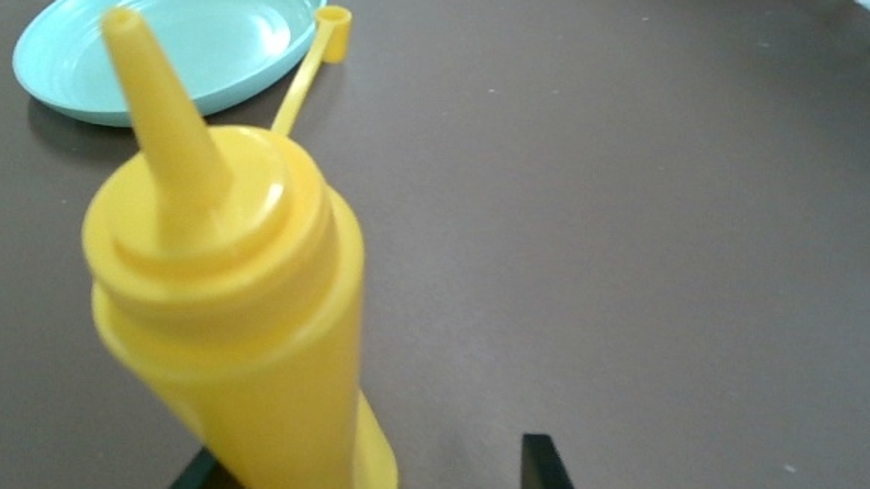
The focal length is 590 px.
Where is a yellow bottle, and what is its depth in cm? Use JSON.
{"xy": [226, 255], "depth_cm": 7.7}
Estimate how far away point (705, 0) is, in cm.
39.4
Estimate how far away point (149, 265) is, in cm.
7.7
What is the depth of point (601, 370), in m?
0.232
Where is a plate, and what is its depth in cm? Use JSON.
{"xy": [229, 11], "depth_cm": 42.3}
